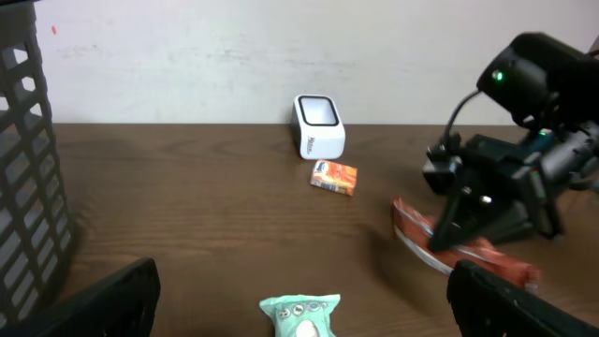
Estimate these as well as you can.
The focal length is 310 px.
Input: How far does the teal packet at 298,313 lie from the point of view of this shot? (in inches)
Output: 12.1
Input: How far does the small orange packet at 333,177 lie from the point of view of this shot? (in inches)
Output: 20.9
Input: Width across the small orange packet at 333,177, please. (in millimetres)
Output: 76
